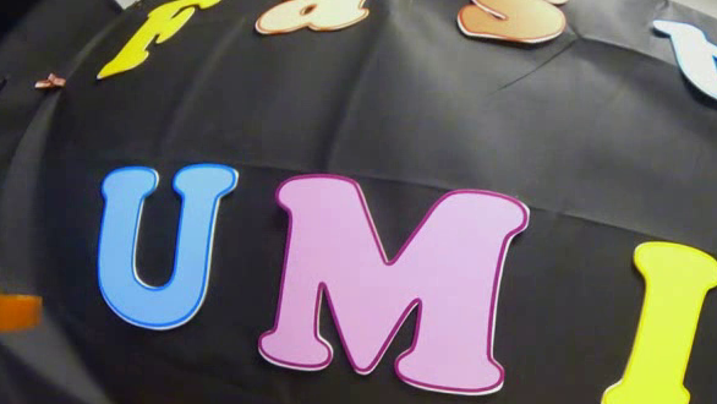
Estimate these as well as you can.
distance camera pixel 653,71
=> It's 0.538 meters away.
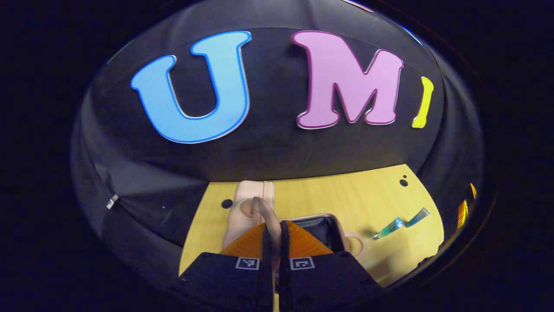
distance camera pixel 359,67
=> It's 0.226 meters away.
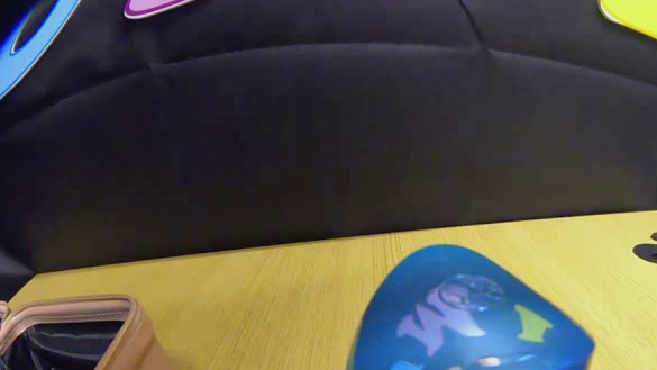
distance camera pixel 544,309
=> It's 0.055 meters away.
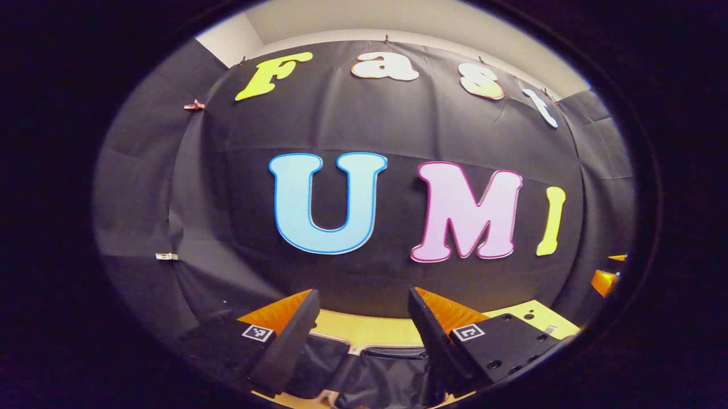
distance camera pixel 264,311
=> It's 0.088 meters away.
